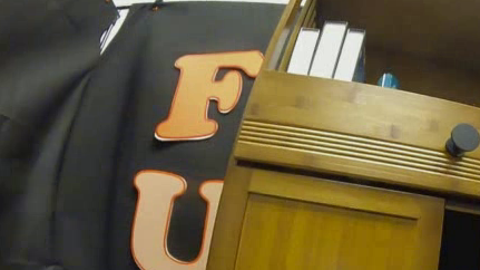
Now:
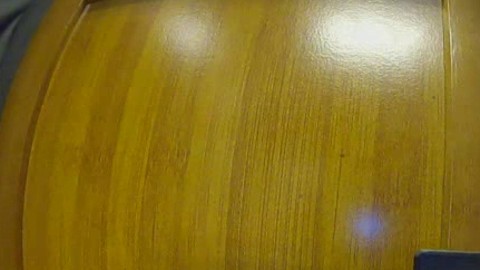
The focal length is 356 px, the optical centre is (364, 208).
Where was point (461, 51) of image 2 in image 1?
[415, 248]
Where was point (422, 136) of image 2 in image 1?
out of view
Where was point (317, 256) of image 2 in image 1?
out of view
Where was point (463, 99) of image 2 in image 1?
[411, 268]
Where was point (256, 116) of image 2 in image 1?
out of view
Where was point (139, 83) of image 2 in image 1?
[290, 250]
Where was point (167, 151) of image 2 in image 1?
out of view
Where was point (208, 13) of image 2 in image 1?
[318, 222]
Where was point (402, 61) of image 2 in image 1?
[391, 253]
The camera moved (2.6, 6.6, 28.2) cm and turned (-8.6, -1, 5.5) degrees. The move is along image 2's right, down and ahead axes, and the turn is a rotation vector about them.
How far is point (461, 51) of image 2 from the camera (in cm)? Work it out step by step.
Same point in image 1: (415, 248)
Lens distortion: too large to triangulate
Estimated depth ≈ 14.7 cm
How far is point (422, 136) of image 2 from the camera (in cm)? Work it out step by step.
Same point in image 1: out of view, so can't triangulate
Estimated depth ≈ 14.3 cm
